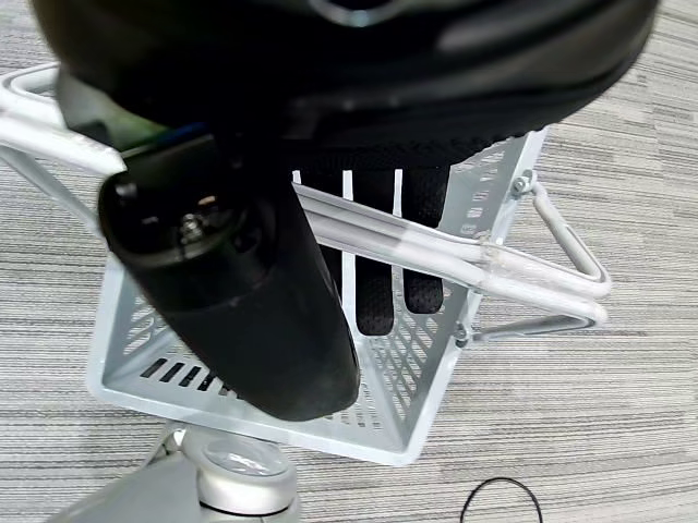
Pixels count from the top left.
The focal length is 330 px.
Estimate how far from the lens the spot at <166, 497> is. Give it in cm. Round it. 19 cm.
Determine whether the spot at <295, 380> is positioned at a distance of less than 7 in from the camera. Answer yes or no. Yes.
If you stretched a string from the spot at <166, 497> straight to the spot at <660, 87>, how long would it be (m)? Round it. 1.23 m.
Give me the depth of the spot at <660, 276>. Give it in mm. 719 mm.
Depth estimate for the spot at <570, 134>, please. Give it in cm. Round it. 74 cm.
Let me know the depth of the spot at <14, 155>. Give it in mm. 143 mm.
